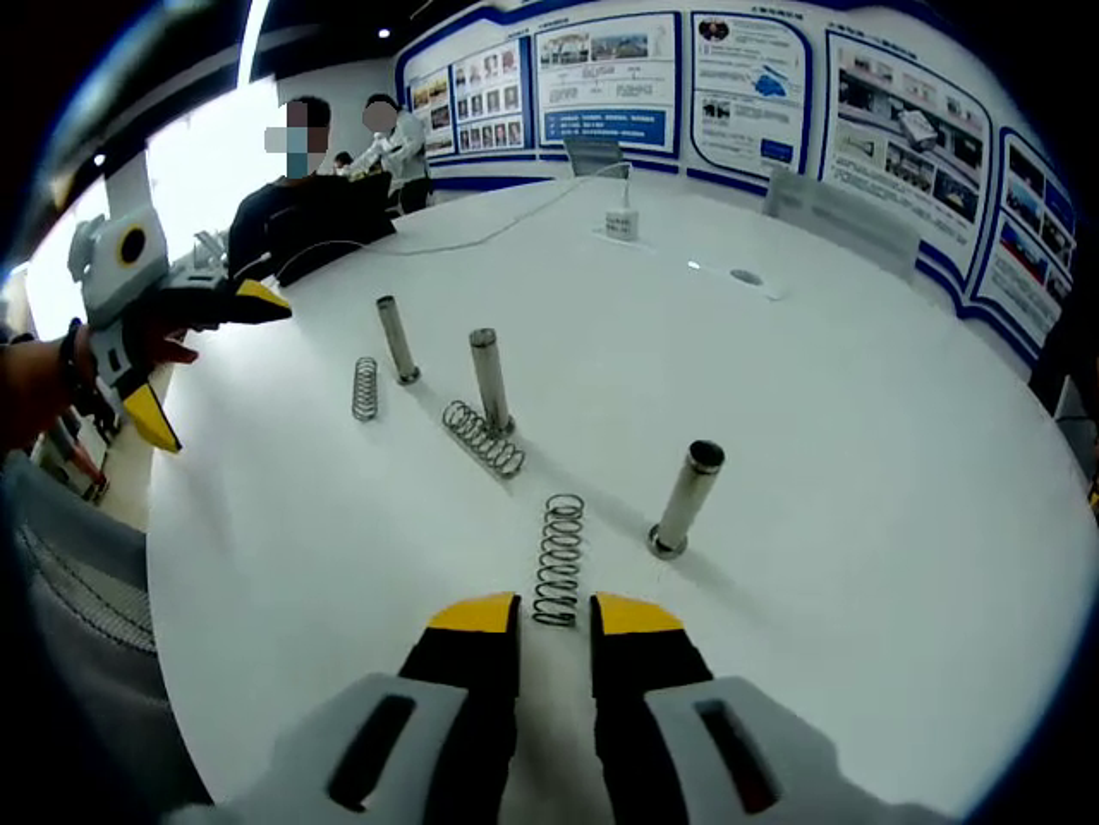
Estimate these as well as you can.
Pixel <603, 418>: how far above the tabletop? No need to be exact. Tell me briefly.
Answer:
Its height is 0 centimetres.
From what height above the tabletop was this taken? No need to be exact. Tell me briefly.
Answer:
It's 14 centimetres up.
